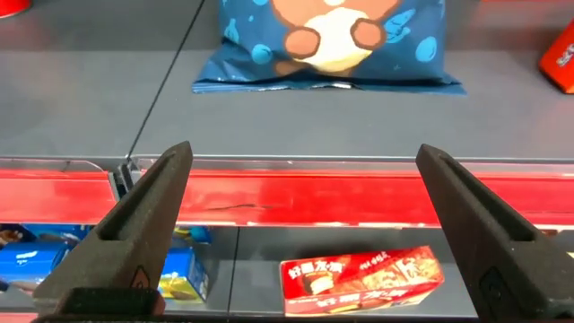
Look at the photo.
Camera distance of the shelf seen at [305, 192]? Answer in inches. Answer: 7.7 inches
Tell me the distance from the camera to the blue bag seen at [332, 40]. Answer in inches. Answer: 7.8 inches
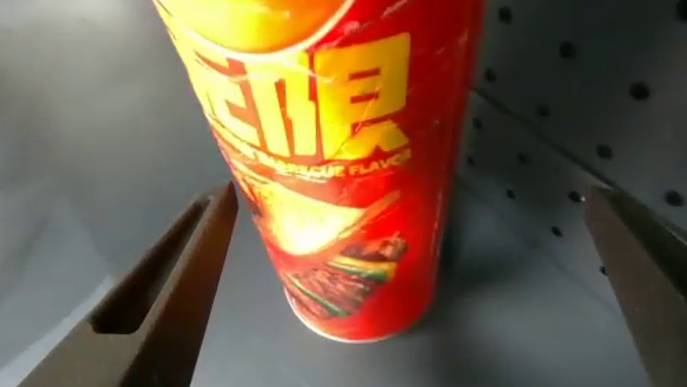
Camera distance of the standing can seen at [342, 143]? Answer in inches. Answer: 3.7 inches
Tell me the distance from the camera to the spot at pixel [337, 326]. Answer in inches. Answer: 6.5 inches
